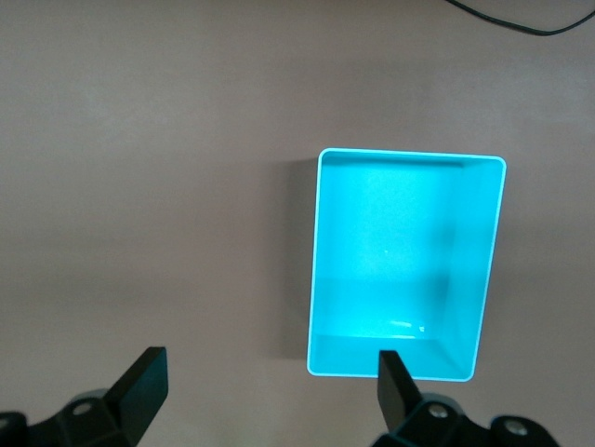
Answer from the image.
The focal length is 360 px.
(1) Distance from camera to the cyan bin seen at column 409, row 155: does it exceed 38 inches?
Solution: Nope
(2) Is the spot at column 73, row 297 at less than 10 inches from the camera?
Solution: Nope
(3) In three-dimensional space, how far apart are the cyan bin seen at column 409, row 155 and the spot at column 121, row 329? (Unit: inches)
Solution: 21.6 inches
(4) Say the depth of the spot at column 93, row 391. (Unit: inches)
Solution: 24.8 inches
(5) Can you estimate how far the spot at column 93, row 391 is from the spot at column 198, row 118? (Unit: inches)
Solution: 20.0 inches
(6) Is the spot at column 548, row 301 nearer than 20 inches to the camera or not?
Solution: Nope
